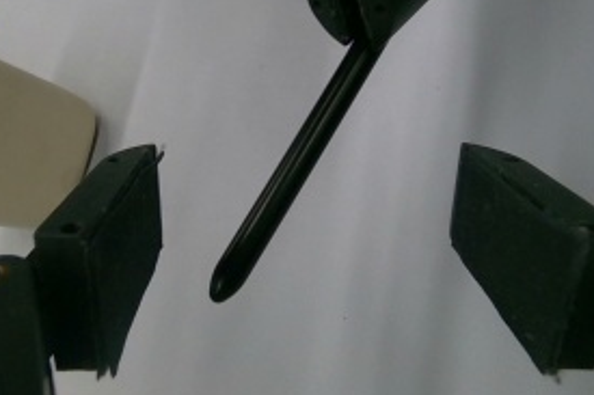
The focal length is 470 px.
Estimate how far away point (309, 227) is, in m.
0.194
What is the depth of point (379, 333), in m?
0.169
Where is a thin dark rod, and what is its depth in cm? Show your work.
Location: (240, 255)
Edges: (214, 300), (371, 44)
Apparent size = √((371 − 214)² + (300 − 44)²) = 300 px
True size ≈ 6.8 cm
Distance from the camera = focal length × true size / apparent size = 470 × 6.8 / 300 = 10.7 cm
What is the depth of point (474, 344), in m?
0.153
